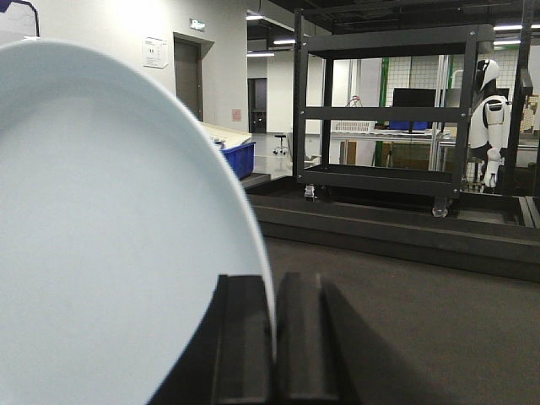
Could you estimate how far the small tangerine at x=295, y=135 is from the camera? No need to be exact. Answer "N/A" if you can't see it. N/A
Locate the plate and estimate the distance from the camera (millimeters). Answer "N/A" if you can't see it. x=110, y=237, 170 mm
